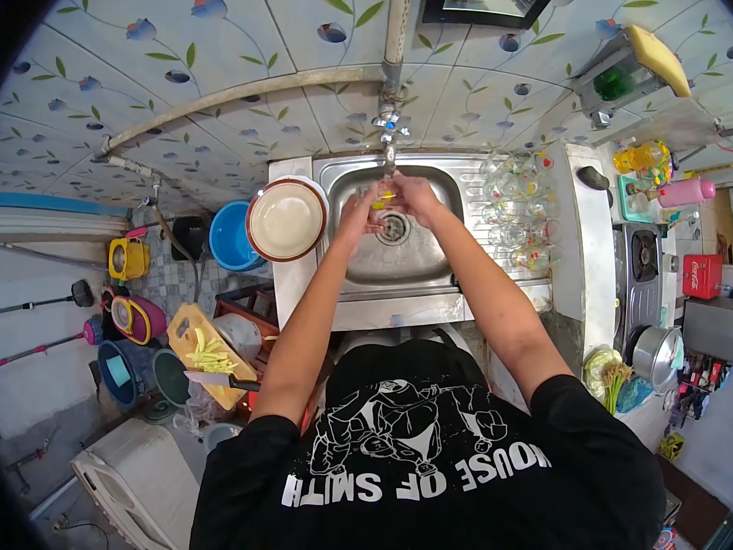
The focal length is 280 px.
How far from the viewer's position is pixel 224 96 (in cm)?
34.6

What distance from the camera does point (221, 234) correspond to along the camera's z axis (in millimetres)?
1219

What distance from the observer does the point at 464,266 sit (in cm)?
40.9

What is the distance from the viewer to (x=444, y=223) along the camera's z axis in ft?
1.459

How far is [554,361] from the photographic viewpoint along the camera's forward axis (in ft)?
0.859

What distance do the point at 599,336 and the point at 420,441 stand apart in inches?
26.25

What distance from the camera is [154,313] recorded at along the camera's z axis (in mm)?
1441

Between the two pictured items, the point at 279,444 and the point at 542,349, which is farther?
the point at 542,349

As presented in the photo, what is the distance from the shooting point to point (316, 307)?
431 millimetres

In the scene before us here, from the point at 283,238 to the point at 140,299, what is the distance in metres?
1.513

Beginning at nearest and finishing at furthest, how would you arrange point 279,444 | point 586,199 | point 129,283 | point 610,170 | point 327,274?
point 279,444 → point 327,274 → point 586,199 → point 610,170 → point 129,283

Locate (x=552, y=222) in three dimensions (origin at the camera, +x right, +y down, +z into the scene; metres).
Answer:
(0.534, -0.156, 0.675)

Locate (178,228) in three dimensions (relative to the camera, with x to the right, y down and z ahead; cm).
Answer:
(-111.5, -27.3, 137.4)

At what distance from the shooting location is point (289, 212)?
684 mm

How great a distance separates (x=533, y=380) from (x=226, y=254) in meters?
1.336

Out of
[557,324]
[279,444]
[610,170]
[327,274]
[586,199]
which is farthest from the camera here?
[610,170]

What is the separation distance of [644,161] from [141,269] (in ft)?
8.895

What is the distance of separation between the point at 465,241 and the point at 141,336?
1744 millimetres

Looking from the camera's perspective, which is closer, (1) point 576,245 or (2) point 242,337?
(1) point 576,245

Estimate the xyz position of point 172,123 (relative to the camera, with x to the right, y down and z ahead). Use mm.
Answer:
(-407, -309, 413)

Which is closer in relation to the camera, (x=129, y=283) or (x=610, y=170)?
(x=610, y=170)

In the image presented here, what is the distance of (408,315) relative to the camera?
29.45 inches

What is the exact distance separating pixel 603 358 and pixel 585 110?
1.965 feet
